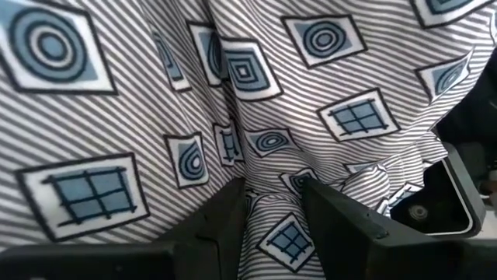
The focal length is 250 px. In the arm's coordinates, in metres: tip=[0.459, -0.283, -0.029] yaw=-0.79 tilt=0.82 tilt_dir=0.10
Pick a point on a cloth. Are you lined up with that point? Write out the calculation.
Cloth: pixel (233, 117)
Spot straight below the gripper: (273, 186)
Gap right in the picture ~ -0.030 m
Gap up in the picture ~ 0.021 m
Picture right, in the arm's axes = (cos(yaw), sin(yaw)) = (cos(-0.79), sin(-0.79)) = (0.704, -0.710)
Picture up, in the arm's axes = (-sin(yaw), cos(yaw)) = (0.710, 0.704)
Move = gap right * picture right + gap up * picture up = -0.030 * (0.704, -0.710) + 0.021 * (0.710, 0.704) = (-0.006, 0.036) m
New position = tip + move = (0.459, -0.283) + (-0.006, 0.036) = (0.453, -0.247) m
Distance to move = sqrt((-0.006)**2 + 0.036**2) = 0.036 m
Lined up (within 0.02 m)? 0.036 >= 0.02, so no
